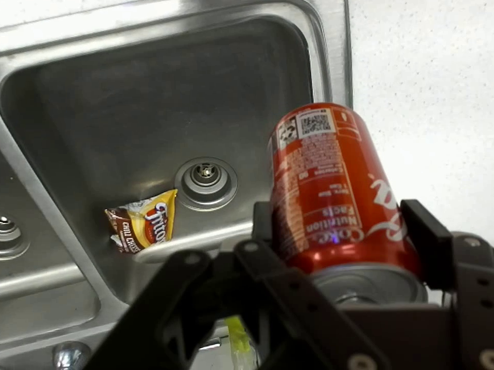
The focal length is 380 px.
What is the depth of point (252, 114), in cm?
59.6
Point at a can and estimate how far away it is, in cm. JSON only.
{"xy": [340, 239], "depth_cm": 12.8}
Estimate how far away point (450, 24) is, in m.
0.457
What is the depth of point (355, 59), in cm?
46.1
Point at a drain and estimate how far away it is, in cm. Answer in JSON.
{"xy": [206, 176], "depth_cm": 64.4}
